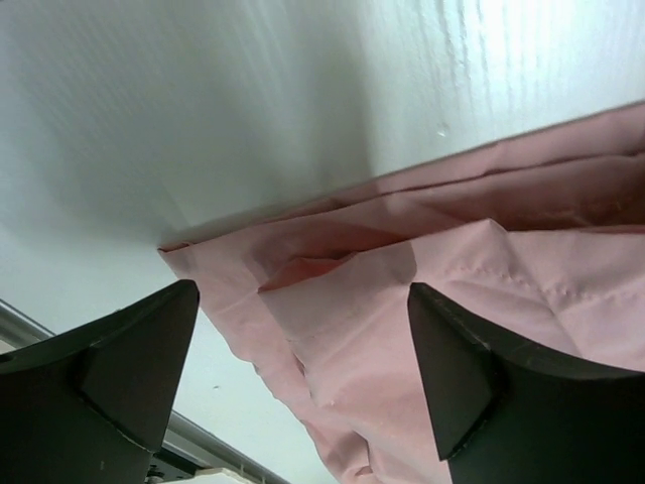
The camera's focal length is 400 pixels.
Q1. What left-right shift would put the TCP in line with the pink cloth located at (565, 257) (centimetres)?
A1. That's 8.7 cm right.

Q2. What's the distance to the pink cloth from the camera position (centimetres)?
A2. Around 12.8 cm.

